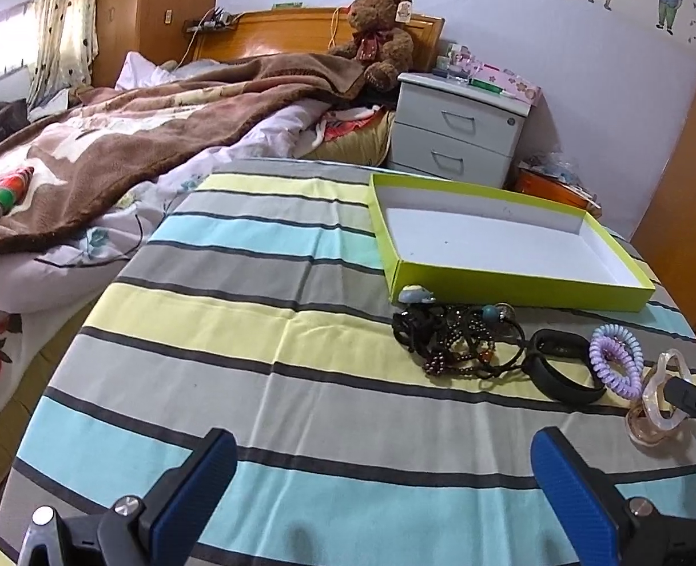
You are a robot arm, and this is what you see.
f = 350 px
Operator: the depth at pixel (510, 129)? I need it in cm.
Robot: In camera coordinates, pixel (510, 129) has a depth of 87.5 cm.
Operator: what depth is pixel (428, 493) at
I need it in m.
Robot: From the lens, pixel (428, 493) is about 0.139 m away.
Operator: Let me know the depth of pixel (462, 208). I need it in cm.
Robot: Pixel (462, 208) sits 35.5 cm from the camera.
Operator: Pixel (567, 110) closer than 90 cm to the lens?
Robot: No
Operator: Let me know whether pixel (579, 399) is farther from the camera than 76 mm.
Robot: Yes
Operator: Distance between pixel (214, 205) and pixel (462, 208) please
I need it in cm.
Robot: Going straight from pixel (214, 205) to pixel (462, 208) covers 25.4 cm.
